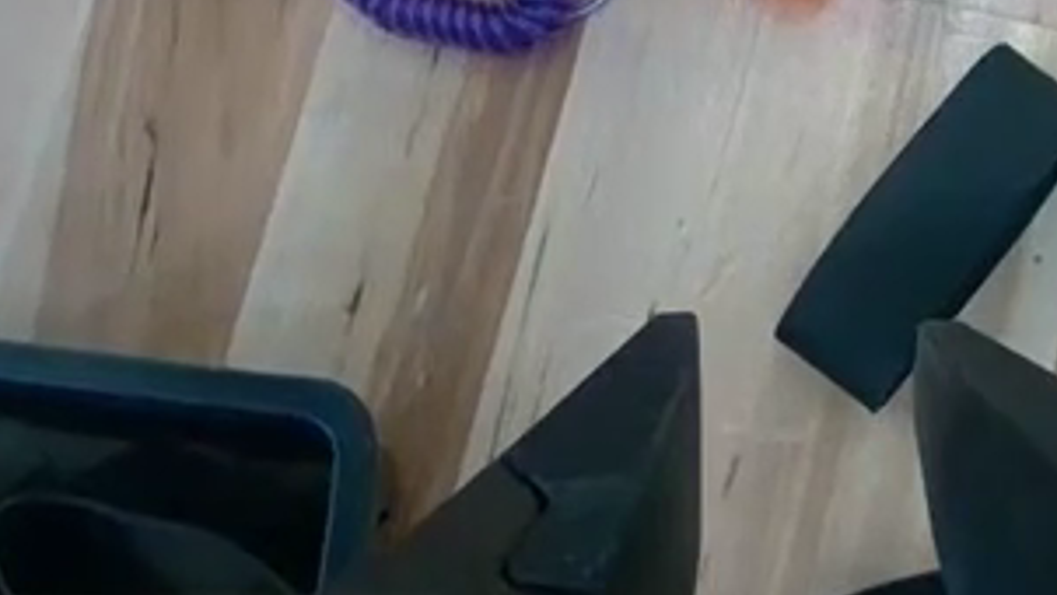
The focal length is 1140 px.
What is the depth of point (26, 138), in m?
0.198
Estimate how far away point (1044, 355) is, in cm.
17.8
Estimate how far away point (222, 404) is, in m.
0.132
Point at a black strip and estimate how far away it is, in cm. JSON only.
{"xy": [936, 225], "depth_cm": 17.3}
